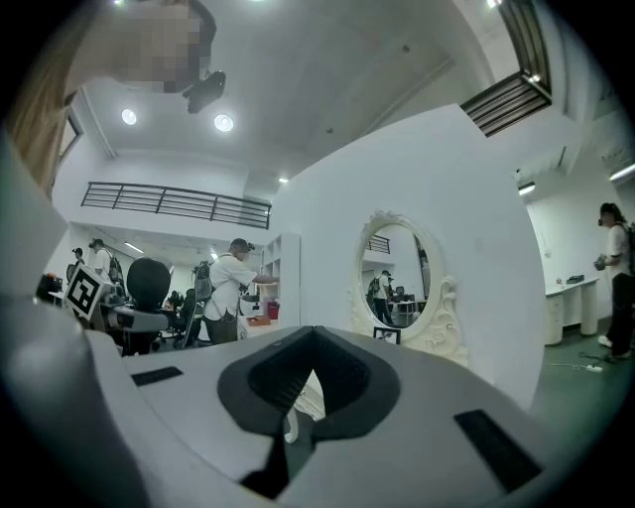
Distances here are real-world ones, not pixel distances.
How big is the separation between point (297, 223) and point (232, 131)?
13.790ft

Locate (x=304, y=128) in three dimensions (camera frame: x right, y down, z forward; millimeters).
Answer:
(-396, -3770, 3837)

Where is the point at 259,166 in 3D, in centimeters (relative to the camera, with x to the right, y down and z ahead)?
(-207.1, -306.1, 477.9)

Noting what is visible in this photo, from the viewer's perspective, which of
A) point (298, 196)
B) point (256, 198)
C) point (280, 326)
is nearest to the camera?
point (280, 326)

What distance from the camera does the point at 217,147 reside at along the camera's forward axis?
150.02 inches

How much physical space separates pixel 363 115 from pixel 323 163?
3.700 m

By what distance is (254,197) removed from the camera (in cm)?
460.2

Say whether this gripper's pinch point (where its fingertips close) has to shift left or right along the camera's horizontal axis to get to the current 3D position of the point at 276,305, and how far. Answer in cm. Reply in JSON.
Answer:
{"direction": "left", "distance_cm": 56.8}

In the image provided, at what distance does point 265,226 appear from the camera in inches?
171.82

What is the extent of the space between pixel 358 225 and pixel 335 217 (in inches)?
12.75

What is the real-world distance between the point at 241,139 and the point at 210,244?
3437 millimetres

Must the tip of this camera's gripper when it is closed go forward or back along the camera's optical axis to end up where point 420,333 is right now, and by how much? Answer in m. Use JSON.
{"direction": "forward", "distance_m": 0.456}

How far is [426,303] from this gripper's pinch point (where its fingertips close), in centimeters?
72.6

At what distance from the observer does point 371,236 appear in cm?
92.4

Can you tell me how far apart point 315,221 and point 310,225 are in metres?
0.125

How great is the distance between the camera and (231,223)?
12.803 feet

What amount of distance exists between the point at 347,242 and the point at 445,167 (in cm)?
82.5

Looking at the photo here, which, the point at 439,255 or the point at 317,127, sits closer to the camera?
the point at 439,255

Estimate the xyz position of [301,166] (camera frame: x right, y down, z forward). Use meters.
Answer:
(-0.579, -3.099, 5.015)

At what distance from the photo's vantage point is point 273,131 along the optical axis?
3.798 m

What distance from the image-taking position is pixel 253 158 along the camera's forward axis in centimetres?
446.5

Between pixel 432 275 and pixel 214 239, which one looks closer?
pixel 432 275

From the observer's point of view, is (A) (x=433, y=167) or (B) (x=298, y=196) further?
(B) (x=298, y=196)

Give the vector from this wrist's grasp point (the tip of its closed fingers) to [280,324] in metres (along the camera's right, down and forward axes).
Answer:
(-0.424, 0.814, 1.519)

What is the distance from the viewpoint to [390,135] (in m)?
0.866

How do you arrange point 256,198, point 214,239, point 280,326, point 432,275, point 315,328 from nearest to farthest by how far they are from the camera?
point 315,328 → point 432,275 → point 280,326 → point 214,239 → point 256,198

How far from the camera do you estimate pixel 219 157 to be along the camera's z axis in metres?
4.135
